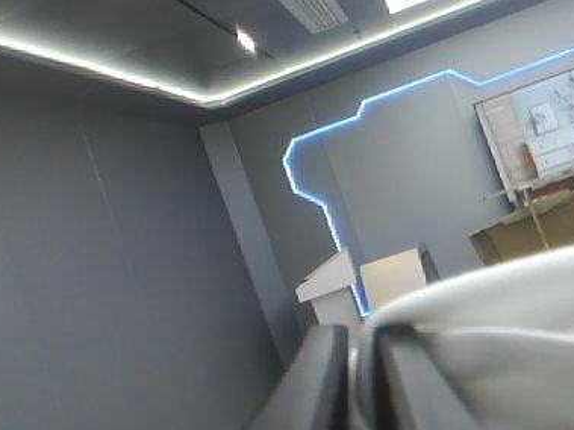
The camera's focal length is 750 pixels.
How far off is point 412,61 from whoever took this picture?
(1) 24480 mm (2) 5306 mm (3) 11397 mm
2
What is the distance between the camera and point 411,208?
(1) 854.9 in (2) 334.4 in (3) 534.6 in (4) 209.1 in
4
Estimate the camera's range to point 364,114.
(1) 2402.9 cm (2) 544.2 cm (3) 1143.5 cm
2
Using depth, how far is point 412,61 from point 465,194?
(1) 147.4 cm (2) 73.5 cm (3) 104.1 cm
3
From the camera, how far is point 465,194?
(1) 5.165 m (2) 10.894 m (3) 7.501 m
1
